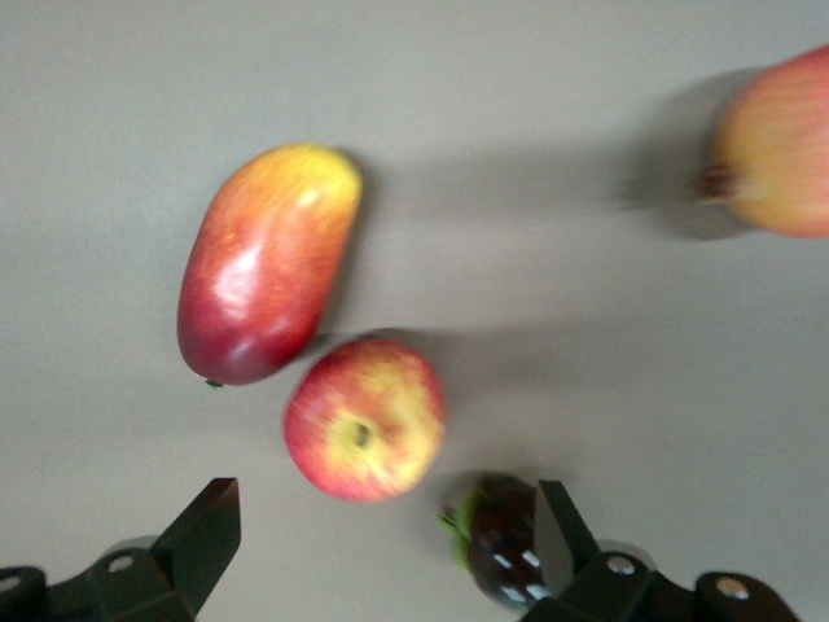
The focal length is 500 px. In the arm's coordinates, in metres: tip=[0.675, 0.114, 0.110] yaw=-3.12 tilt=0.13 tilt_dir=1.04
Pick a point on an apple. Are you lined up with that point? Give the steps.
Apple: pixel (364, 424)
Spot straight below the gripper: (402, 438)
Error right in the picture ≈ -0.016 m
Error up in the picture ≈ 0.006 m
Picture right, in the arm's axes = (cos(yaw), sin(yaw)) = (cos(-3.12), sin(-3.12)) = (-1.000, -0.022)
Picture up, in the arm's axes = (-sin(yaw), cos(yaw)) = (0.022, -1.000)
Move = error right × picture right + error up × picture up = -0.016 × (-1.000, -0.022) + 0.006 × (0.022, -1.000) = (0.016, -0.006) m
Goal = tip + move = (0.675, 0.114) + (0.016, -0.006) = (0.691, 0.108) m
Distance to move = √(0.016² + (-0.006)²) = 0.017 m
Lined up (within 0.02 m)? 0.017 < 0.02, so yes
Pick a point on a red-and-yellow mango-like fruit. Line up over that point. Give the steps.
Red-and-yellow mango-like fruit: pixel (272, 239)
Spot straight below the gripper: (402, 438)
Error right in the picture ≈ -0.053 m
Error up in the picture ≈ 0.085 m
Picture right, in the arm's axes = (cos(yaw), sin(yaw)) = (cos(-3.12), sin(-3.12)) = (-1.000, -0.022)
Picture up, in the arm's axes = (-sin(yaw), cos(yaw)) = (0.022, -1.000)
Move = error right × picture right + error up × picture up = -0.053 × (-1.000, -0.022) + 0.085 × (0.022, -1.000) = (0.055, -0.084) m
Goal = tip + move = (0.675, 0.114) + (0.055, -0.084) = (0.730, 0.030) m
Distance to move = √(0.055² + (-0.084)²) = 0.100 m
Lined up before moving (within 0.02 m)? 0.100 ≥ 0.02, so no
